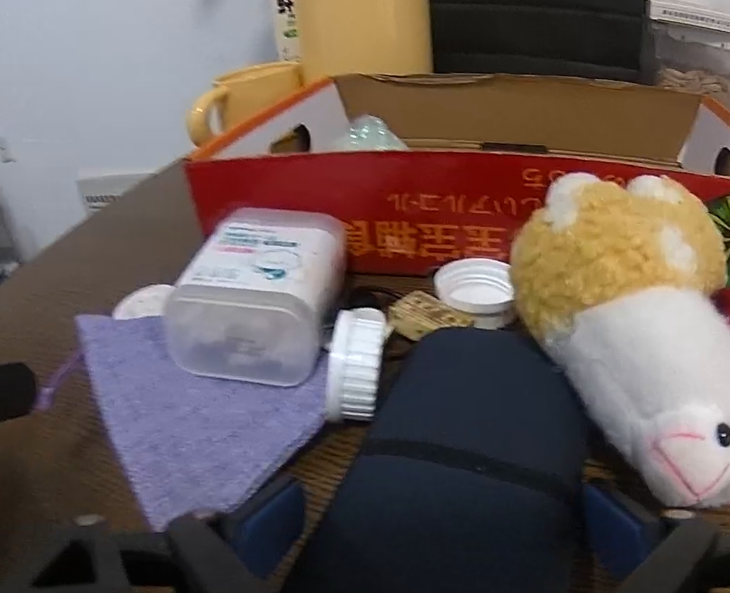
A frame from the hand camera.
1. How far into the scene is the surface at [151, 33], counting from the camera? Give it in centimetres.
about 87.4 cm
2. Figure out the depth difference between the surface at [598, 136] and the closer surface at [119, 520]
Give it in centimetres.
about 23.3 cm
3. i need the depth for the surface at [40, 425]
Give it in centimetres.
about 22.1 cm
4. Tell me how far into the scene the surface at [637, 280] sits, measured from the camera. Give it in centimetres.
about 13.9 cm
5. What's the distance from my viewpoint to the surface at [70, 99]? Give it in centimetres.
about 106.2 cm
